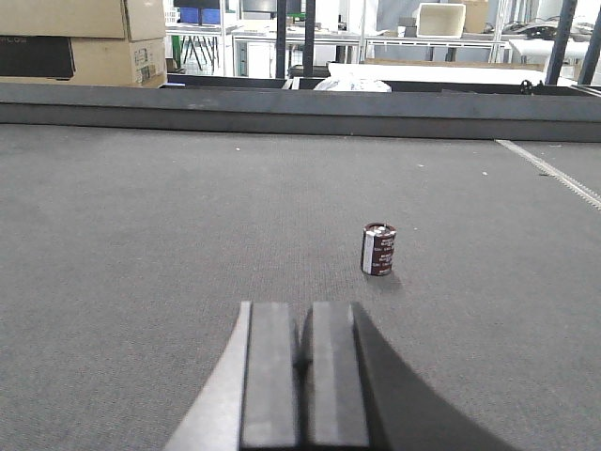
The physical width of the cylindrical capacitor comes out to 3 cm.
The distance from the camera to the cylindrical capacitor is 43 cm.
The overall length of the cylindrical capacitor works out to 5 cm.
